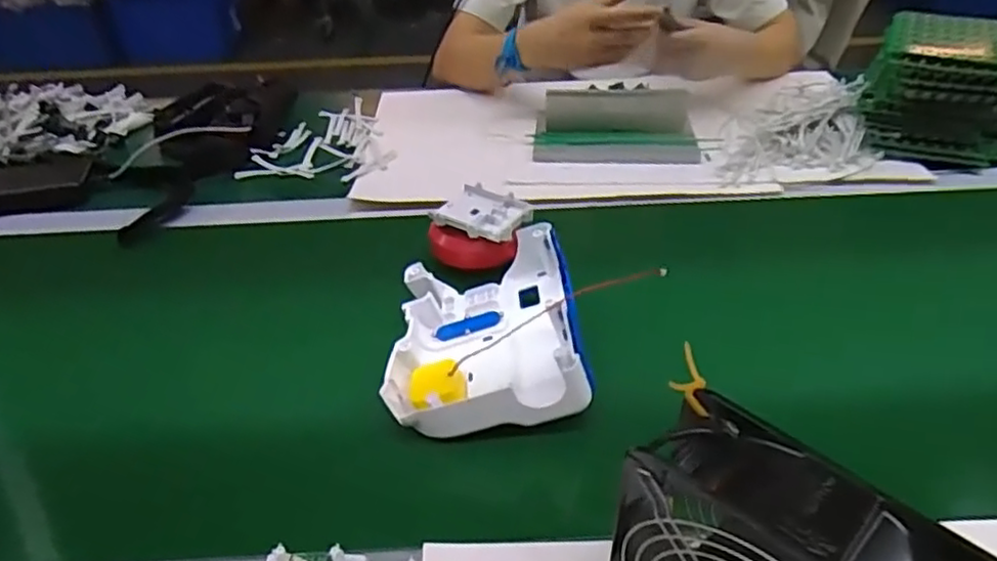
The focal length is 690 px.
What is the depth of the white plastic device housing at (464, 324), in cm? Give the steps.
Edges: (534, 223), (534, 426)
True size ≈ 16.2 cm
Apparent size = 426 − 223 = 203 px
Distance from the camera = focal length × true size / apparent size = 690 × 16.2 / 203 = 55.1 cm
